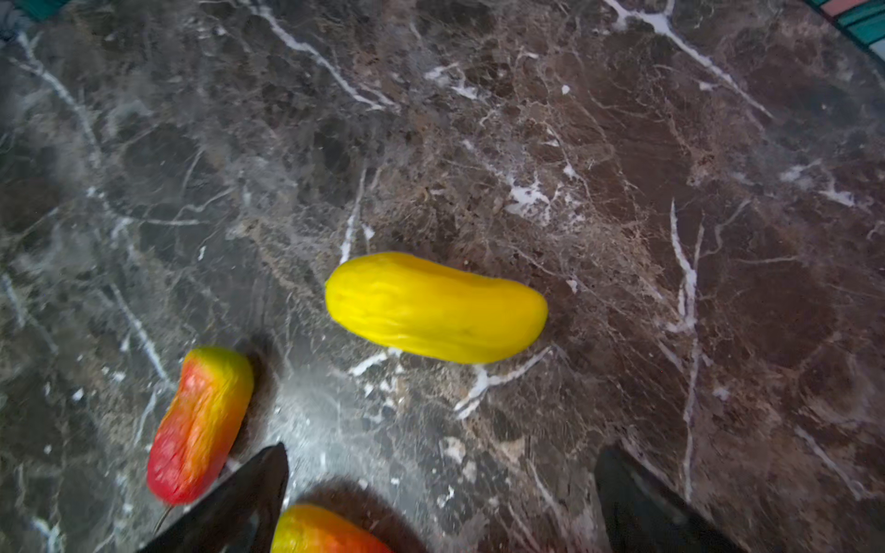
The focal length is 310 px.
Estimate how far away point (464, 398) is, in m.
0.19
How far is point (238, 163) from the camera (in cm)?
23.9
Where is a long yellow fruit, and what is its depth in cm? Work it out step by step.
Pixel: (431, 309)
Opposite edges: (327, 282), (537, 336)
Size in the image = sqrt((537 - 327)^2 + (336 - 282)^2) = 217 px
Real size: about 11.6 cm
Distance = focal length * real size / size in the image = 310 * 11.6 / 217 = 16.6 cm
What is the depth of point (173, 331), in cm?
21.8
